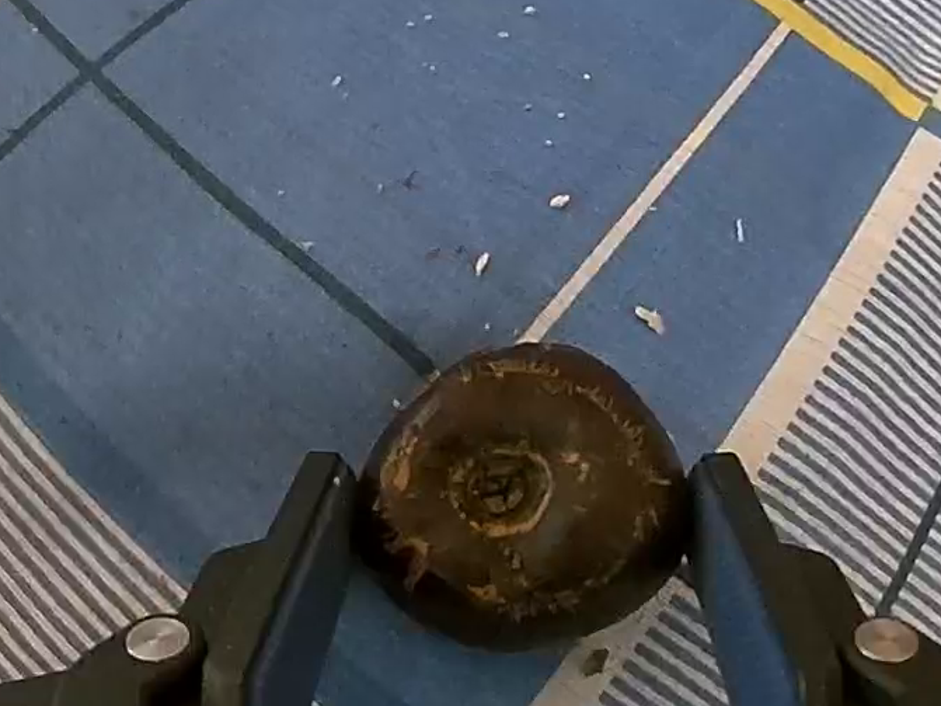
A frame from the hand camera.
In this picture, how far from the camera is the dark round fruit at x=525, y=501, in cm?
11.1 cm.

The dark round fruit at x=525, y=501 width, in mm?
44 mm.

